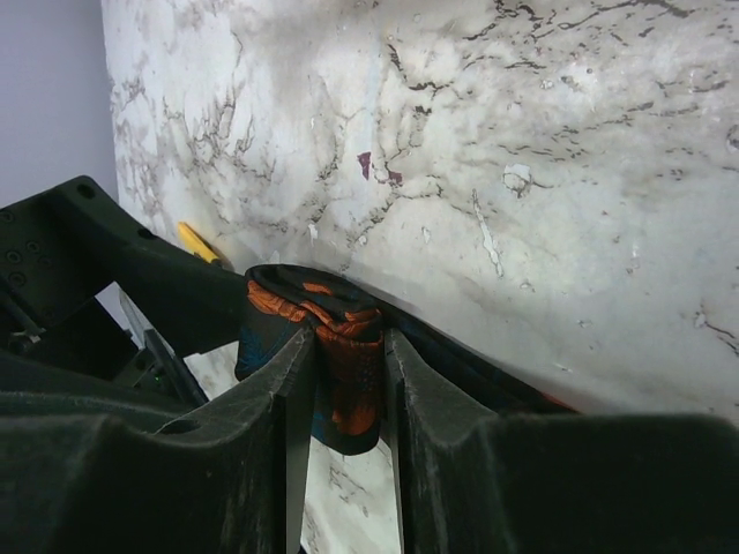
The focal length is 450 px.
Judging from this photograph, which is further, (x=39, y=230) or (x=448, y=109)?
(x=39, y=230)

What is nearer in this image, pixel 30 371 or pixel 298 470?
pixel 298 470

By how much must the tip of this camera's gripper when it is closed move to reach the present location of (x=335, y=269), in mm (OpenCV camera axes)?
(-9, -24, 31)

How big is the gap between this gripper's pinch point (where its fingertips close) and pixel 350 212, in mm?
48

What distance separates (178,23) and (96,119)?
0.343 metres

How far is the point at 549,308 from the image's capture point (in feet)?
0.351

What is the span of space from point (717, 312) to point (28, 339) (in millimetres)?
234

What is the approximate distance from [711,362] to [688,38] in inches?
2.27

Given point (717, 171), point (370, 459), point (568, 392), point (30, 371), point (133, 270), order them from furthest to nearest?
point (133, 270), point (370, 459), point (30, 371), point (568, 392), point (717, 171)

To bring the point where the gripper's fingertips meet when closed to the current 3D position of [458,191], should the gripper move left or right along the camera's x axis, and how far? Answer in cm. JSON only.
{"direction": "right", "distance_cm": 2.9}

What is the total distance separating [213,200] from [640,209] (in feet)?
0.826

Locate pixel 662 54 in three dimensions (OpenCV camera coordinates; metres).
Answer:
(0.053, -0.041, 0.081)

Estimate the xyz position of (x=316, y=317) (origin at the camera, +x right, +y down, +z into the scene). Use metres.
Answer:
(-0.018, 0.012, 0.144)

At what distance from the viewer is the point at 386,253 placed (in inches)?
6.03

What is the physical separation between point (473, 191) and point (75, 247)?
18.8 centimetres

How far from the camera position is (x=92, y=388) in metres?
0.139

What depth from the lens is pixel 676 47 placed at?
7.9 cm

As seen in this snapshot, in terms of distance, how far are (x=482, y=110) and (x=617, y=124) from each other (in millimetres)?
35

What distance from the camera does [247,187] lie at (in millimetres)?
240

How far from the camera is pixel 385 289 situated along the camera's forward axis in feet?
0.513

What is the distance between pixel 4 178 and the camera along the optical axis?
529mm

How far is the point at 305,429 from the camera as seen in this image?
119mm

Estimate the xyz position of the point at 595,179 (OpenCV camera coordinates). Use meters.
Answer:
(0.046, -0.021, 0.094)

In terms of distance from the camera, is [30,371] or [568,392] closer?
[568,392]

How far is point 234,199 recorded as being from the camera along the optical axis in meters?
0.255

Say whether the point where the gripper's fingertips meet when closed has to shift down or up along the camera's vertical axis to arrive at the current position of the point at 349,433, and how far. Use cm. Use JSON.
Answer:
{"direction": "down", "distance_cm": 2.9}

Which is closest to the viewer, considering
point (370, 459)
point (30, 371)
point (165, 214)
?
point (30, 371)
